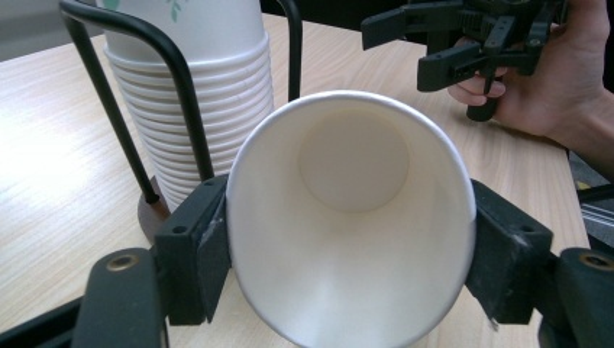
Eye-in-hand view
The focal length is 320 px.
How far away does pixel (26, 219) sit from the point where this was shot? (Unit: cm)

Looks like 19.8 cm.

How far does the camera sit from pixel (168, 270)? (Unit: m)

0.067 m or so.

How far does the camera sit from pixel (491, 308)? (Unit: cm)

Looks like 7.0 cm.

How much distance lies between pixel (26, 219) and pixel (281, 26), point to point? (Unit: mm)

Approximately 460 mm.

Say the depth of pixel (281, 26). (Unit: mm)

536 mm from the camera.

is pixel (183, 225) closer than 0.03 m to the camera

no

